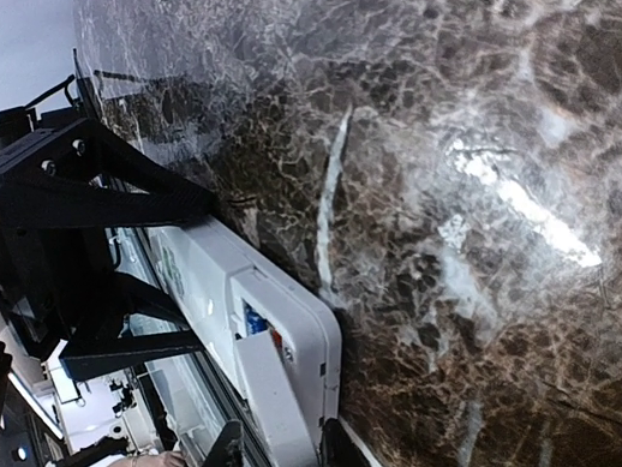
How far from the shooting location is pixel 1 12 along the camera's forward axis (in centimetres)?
43.9

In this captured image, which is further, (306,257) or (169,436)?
(169,436)

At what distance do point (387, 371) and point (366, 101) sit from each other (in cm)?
5.9

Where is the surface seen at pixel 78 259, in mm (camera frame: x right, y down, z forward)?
(-116, 14, 183)

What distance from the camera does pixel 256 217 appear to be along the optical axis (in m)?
0.126

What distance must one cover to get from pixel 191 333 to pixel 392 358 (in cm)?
11.2

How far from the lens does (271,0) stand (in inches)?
3.41

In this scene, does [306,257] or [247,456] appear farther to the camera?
[247,456]

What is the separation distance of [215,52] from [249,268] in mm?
68

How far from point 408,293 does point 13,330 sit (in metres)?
0.182

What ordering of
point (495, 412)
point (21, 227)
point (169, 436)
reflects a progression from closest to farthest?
point (495, 412) < point (21, 227) < point (169, 436)

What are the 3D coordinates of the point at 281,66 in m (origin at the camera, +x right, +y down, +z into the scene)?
(-0.007, -0.040, 0.092)

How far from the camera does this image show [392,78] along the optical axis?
6.6 cm

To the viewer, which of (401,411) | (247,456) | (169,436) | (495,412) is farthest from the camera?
(169,436)

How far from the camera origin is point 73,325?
17.4 centimetres

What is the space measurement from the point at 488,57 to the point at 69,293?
195mm

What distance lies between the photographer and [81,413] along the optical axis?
288.9 centimetres

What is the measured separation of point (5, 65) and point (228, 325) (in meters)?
0.665

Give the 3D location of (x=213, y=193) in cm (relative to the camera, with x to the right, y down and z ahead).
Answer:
(-3.7, -1.5, 15.2)

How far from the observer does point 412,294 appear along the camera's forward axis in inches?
3.04

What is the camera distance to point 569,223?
0.047 meters

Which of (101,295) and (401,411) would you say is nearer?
(401,411)

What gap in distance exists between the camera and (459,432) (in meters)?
0.074
